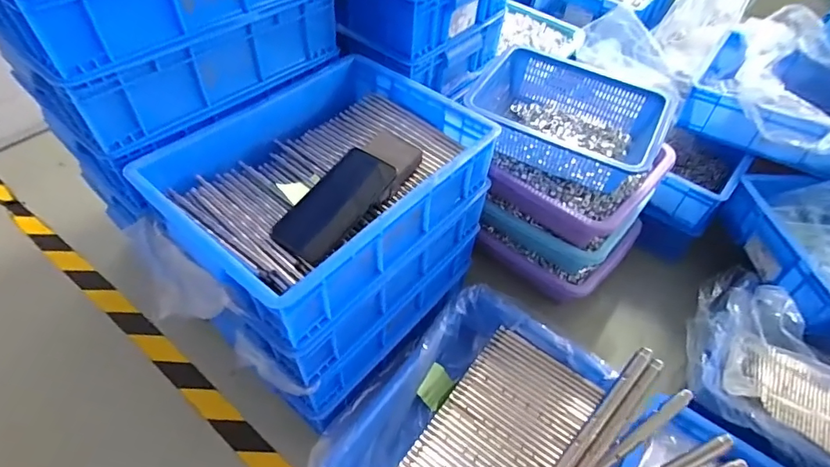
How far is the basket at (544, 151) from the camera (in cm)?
83.0
